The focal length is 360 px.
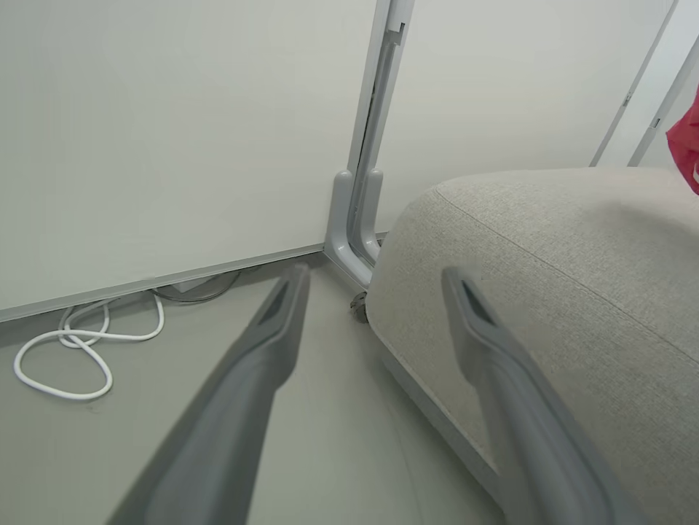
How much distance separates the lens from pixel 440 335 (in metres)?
0.405

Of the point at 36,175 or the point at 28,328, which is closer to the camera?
the point at 36,175

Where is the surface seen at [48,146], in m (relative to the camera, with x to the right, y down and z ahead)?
(-0.351, -0.136, 0.436)

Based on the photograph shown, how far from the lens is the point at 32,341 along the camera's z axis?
1.835 ft

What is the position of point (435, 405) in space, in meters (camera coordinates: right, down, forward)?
(0.110, 0.180, 0.444)

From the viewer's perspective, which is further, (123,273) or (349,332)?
(349,332)

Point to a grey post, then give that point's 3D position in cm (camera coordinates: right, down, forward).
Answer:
(353, 232), at (1.1, -6.7, 80.2)

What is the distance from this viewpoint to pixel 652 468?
9.37 inches

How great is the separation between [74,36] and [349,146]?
0.410 m

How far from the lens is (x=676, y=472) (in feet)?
0.741

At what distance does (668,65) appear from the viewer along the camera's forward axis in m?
0.983

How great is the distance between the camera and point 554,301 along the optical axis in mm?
299

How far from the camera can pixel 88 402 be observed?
1.663 feet

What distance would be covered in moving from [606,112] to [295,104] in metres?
1.166

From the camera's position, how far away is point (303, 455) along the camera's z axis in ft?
1.600

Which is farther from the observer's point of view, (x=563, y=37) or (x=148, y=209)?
(x=563, y=37)

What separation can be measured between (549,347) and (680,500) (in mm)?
136

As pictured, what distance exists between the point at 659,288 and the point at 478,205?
0.614 feet
